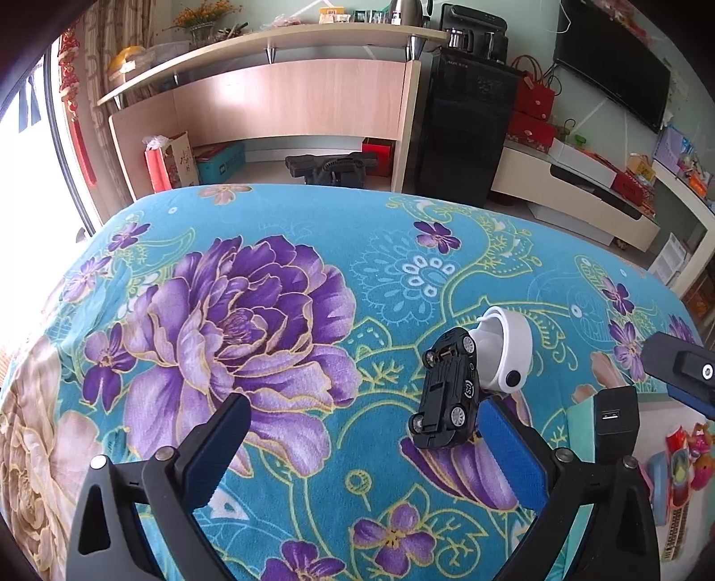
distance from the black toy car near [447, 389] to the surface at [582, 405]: 0.11 meters
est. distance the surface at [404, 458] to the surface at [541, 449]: 0.09 meters
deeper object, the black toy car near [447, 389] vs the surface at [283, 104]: the surface at [283, 104]
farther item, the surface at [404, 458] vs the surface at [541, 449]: the surface at [404, 458]
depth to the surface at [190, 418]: 0.14 meters
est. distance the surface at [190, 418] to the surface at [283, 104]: 1.35 meters
